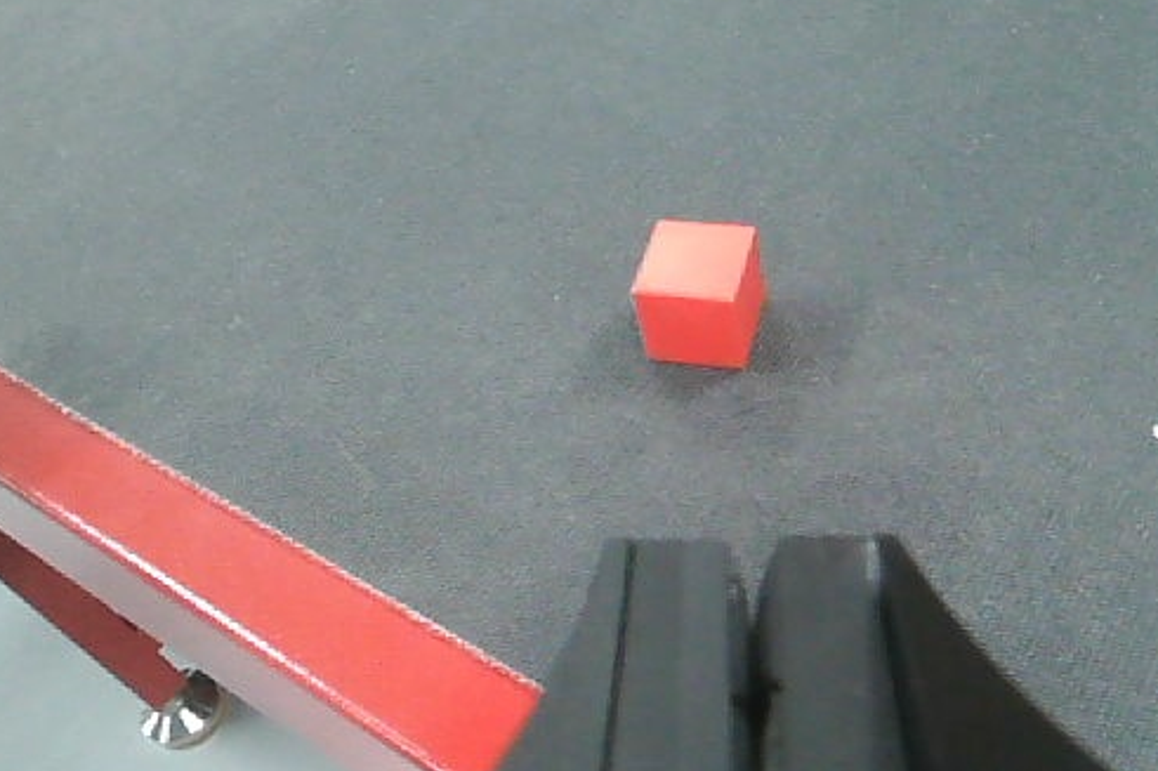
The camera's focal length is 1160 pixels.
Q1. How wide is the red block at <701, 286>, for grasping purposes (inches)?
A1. The red block at <701, 286>: about 1.7 inches.

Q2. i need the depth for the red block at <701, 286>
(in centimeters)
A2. About 36.7 centimeters from the camera.

